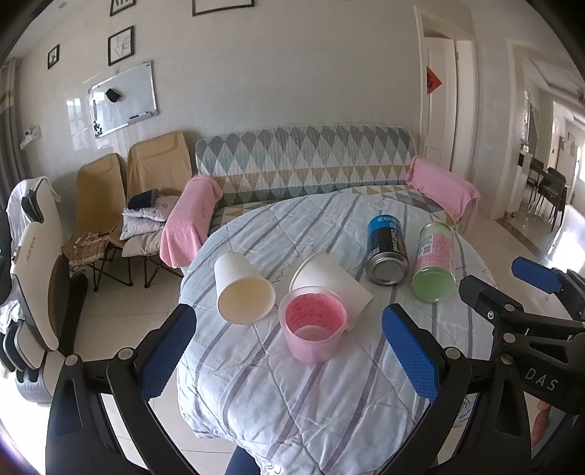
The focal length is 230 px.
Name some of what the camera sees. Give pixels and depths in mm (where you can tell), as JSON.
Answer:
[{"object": "patterned sofa", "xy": [304, 160], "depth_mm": 1369}, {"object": "pink plastic cup", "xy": [313, 331], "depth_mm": 257}, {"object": "white office chair", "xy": [33, 262]}, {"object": "doorway", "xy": [442, 98], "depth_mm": 1790}, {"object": "clear pink-and-green jar", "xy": [435, 268]}, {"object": "blue-black can", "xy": [388, 251], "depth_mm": 284}]

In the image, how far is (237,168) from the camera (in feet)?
4.311

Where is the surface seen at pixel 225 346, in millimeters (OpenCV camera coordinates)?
(-76, 128, 245)

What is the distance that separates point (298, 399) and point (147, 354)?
18.2 centimetres

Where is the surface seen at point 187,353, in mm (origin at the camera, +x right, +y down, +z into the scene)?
(-127, 143, 241)

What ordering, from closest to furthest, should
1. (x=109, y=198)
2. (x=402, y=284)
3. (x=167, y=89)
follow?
(x=402, y=284)
(x=167, y=89)
(x=109, y=198)

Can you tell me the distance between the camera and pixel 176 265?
0.897 metres

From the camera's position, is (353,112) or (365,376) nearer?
(365,376)

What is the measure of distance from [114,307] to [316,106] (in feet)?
6.449

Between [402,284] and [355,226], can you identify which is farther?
[355,226]

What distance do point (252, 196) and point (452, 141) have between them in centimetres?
244.5

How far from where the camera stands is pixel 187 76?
3.540 ft

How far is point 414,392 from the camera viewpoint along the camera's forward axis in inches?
6.71

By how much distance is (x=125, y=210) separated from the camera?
111.0 centimetres

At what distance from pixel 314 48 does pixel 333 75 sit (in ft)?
0.819

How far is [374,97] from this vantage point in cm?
136.1

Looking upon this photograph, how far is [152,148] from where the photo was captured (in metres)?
1.251

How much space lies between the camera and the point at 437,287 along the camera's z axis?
25.2 centimetres
